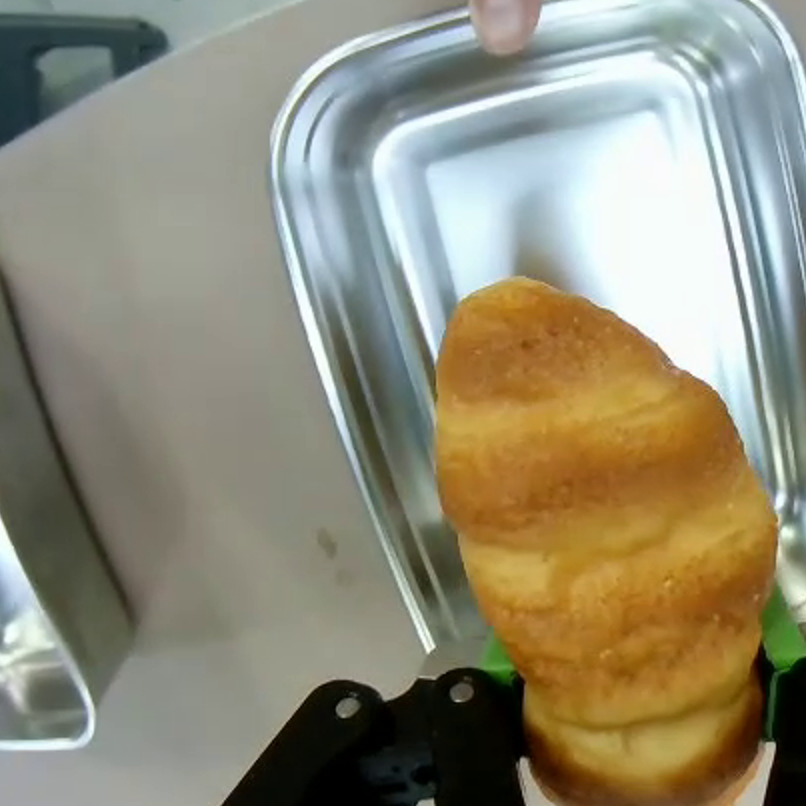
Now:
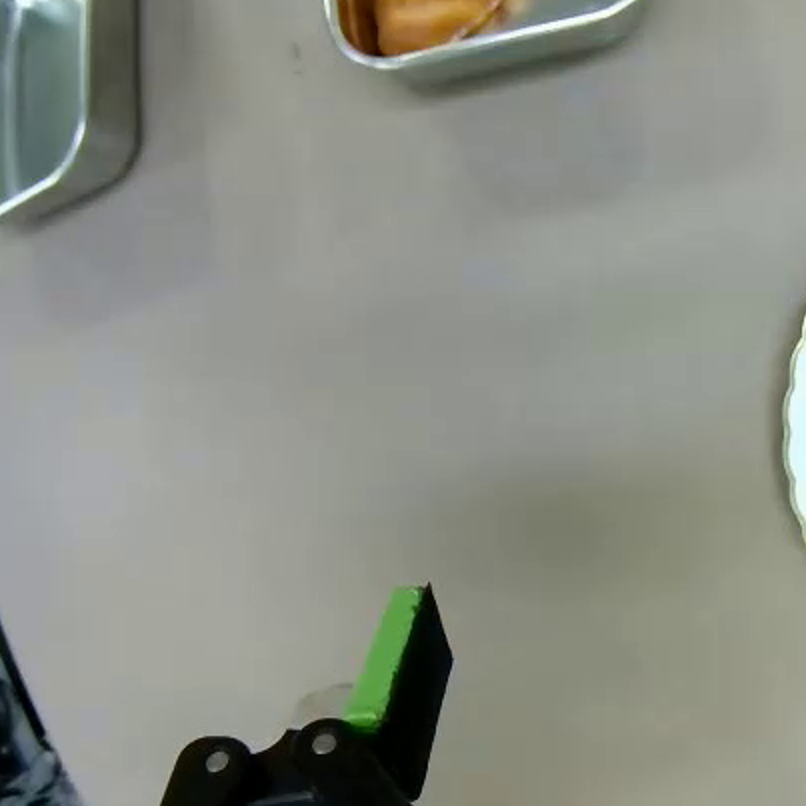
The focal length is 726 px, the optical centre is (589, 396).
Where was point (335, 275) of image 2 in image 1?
hidden
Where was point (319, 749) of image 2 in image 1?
on the gripper
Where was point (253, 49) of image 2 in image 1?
[256, 524]
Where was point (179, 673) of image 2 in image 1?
out of view
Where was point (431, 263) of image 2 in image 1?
hidden
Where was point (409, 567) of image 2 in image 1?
out of view
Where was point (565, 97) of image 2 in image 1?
hidden
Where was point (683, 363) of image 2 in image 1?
hidden
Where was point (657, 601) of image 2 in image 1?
out of view
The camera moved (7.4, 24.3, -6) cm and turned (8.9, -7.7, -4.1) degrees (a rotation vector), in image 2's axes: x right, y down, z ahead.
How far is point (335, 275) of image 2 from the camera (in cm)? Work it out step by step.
Match in image 1: hidden, so can't triangulate
Depth ≈ 30.9 cm
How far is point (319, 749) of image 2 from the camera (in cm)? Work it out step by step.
Match in image 1: it moves with the camera, so can't triangulate
Depth ≈ 9.1 cm
